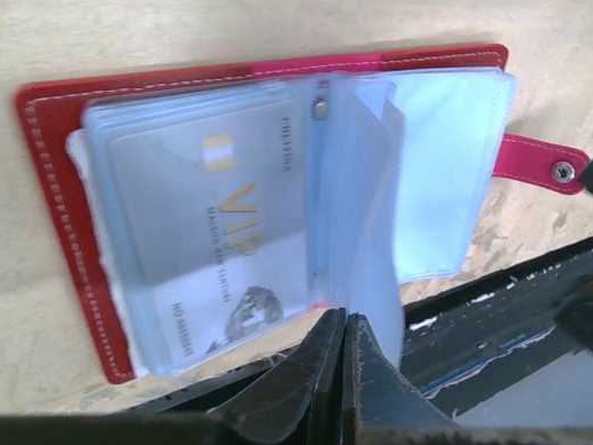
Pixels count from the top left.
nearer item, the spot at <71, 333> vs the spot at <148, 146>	spot at <148, 146>
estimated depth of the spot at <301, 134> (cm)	15.5
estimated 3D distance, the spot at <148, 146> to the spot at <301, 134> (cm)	4.5
